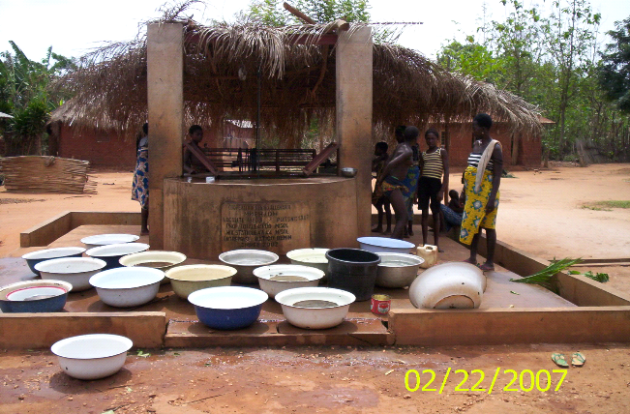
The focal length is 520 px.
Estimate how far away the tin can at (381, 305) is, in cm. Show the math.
Edge pixels: (380, 294), (380, 315)
True span ≈ 15.9 cm
Apparent span = 315 − 294 = 21 px
Depth = focal length × true span / apparent span = 520 × 15.9 / 21 = 393.7 cm
